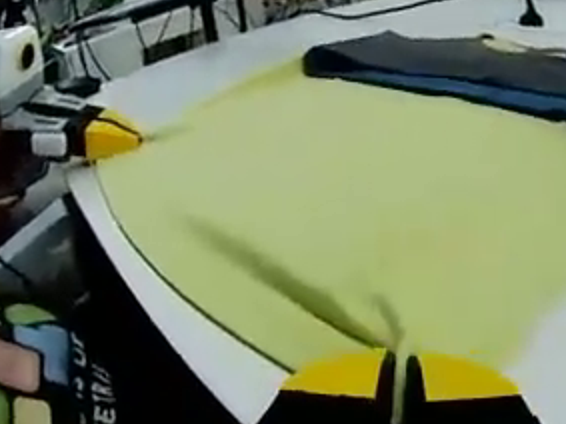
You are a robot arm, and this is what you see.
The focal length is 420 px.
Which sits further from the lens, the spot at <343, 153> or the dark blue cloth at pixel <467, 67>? dark blue cloth at pixel <467, 67>
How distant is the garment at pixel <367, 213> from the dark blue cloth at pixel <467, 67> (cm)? 22.6
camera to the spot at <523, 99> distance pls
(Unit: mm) 255
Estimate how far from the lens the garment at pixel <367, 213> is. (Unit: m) 0.196
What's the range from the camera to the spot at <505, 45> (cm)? 39.1
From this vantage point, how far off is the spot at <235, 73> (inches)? 20.2
